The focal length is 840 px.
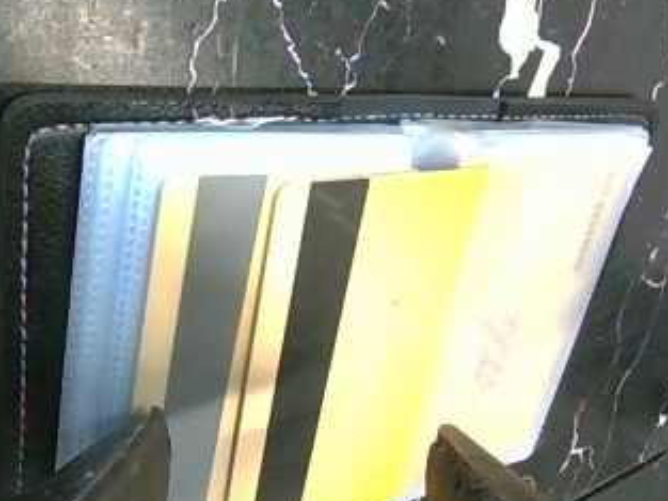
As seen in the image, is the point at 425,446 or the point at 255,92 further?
the point at 425,446

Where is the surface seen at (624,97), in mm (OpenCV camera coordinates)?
(69, -36, 206)

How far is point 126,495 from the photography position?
0.117m

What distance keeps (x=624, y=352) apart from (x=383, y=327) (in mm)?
132

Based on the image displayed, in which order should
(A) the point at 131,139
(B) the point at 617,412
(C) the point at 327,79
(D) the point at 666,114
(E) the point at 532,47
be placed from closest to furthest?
(A) the point at 131,139 < (C) the point at 327,79 < (E) the point at 532,47 < (D) the point at 666,114 < (B) the point at 617,412

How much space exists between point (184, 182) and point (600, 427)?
209 millimetres

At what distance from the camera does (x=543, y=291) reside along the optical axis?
0.199 meters

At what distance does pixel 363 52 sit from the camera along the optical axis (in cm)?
15.1

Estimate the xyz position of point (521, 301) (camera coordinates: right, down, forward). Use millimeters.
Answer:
(43, 12, 196)

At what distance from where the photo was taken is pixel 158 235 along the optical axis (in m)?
0.130

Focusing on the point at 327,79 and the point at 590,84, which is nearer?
the point at 327,79

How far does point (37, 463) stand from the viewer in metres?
0.138

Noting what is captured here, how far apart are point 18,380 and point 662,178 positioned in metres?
0.179

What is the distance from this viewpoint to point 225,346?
147 mm

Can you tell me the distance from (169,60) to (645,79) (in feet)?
0.420

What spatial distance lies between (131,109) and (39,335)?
3.8cm

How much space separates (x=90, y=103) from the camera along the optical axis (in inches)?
4.81

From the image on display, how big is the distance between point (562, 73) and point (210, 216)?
0.307ft

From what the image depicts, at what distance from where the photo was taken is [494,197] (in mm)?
173

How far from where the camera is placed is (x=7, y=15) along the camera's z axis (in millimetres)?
111

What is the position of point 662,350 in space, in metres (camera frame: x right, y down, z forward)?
(0.113, 0.035, 0.289)

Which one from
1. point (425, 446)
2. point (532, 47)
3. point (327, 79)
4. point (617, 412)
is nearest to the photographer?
point (327, 79)

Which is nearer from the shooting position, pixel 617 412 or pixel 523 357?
pixel 523 357
